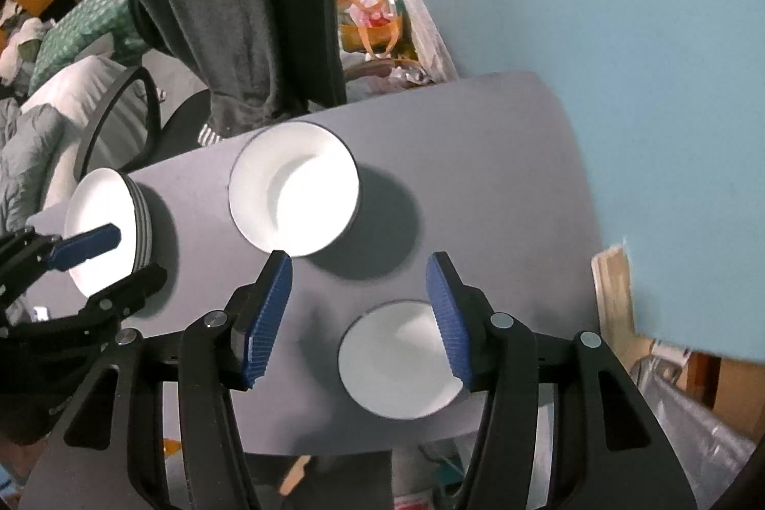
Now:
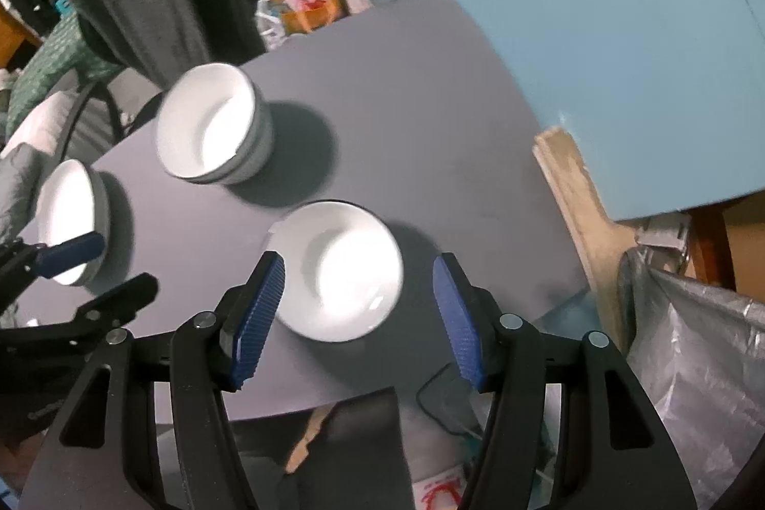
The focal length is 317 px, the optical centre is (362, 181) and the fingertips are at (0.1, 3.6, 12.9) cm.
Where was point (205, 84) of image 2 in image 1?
[292, 139]
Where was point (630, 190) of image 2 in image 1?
[664, 313]
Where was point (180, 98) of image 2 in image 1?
[261, 149]
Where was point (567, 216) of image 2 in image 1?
[603, 325]
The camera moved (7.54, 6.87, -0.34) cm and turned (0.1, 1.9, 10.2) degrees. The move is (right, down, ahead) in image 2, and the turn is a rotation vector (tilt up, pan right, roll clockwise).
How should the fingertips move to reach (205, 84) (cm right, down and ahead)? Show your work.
In image 1: (292, 139)
Lens distortion: too large to triangulate
Depth by eye ≈ 26.4 cm
Right of the camera ≈ -14.8 cm
Down from the camera ≈ -9.3 cm
From the fingertips = (right, down, depth) − fingertips = (-14.8, -9.3, 26.4) − (0.1, 3.6, 12.9) = (-14.9, -12.9, 13.5) cm
Between the fingers? no
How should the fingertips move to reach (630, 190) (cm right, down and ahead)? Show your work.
In image 1: (664, 313)
Lens distortion: too large to triangulate
Depth by eye ≈ 17.8 cm
Right of the camera ≈ 20.6 cm
Down from the camera ≈ 0.7 cm
From the fingertips = (right, down, depth) − fingertips = (20.6, 0.7, 17.8) − (0.1, 3.6, 12.9) = (20.5, -2.9, 4.9) cm
Between the fingers? no
